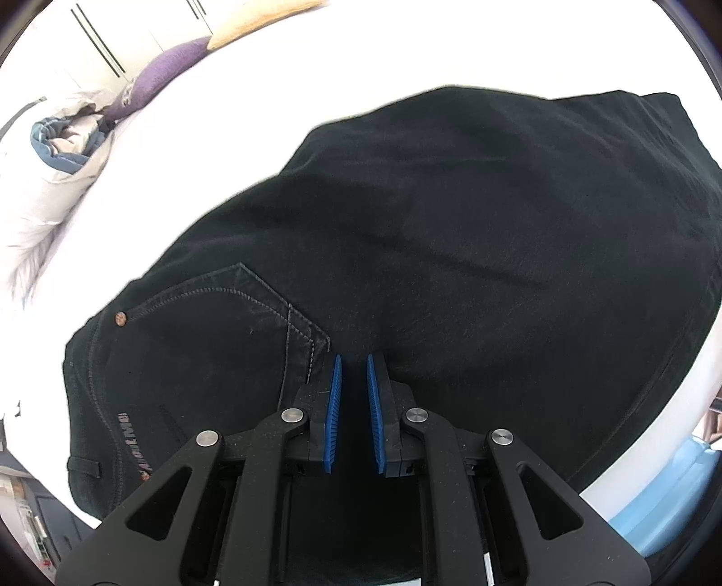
point 327,425 distance from lens (millimetres) = 89
point 327,231 distance from lens (millimetres) = 172
point 259,353 distance from lens (millimetres) = 155
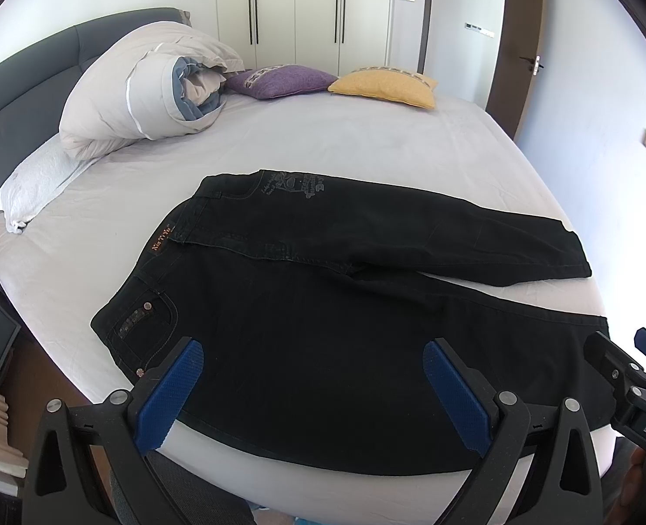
point 361,91 distance from lens (millimetres) = 1046
point 102,328 distance from lens (millimetres) = 263
point 439,297 distance from lens (millimetres) = 349
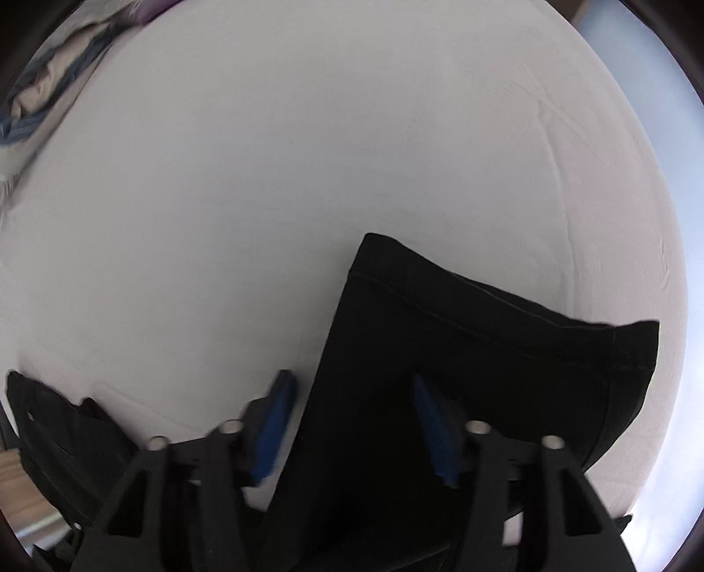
point 183,179 distance from lens (millimetres) = 128
point 237,471 distance from lens (millimetres) = 60
point 222,268 distance from lens (millimetres) = 121
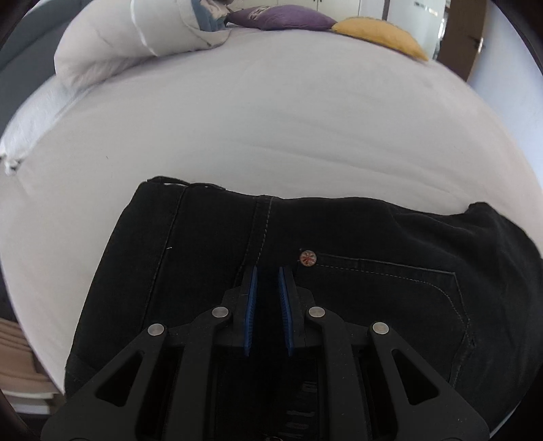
point 394,344 distance from lens (millimetres) = 61
point 135,331 distance from lens (millimetres) = 120
point 172,238 distance from lens (millimetres) = 158
